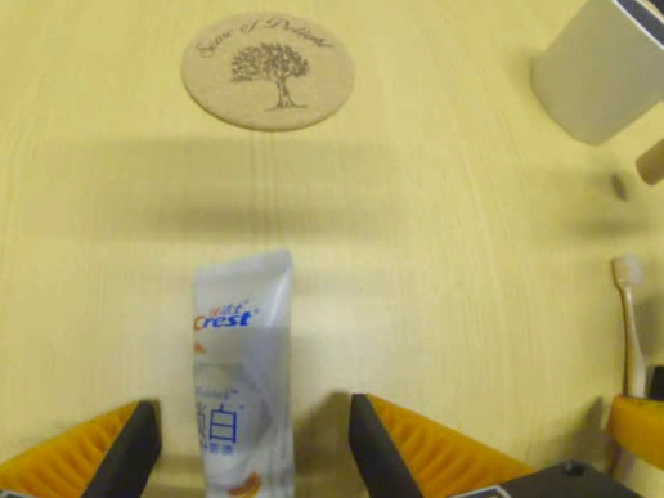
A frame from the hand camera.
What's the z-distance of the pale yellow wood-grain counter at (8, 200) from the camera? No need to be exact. roughly 167 millimetres
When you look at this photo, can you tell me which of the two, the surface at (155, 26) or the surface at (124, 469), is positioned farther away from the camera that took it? the surface at (155, 26)
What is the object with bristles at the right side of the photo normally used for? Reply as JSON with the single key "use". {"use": "brushing teeth"}
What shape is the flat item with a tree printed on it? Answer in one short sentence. It is round.
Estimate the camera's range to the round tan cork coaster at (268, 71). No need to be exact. roughly 223 millimetres
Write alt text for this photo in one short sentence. A gripper with orange ribbed fingers reaches toward a tube of Crest toothpaste on a pale wooden surface.
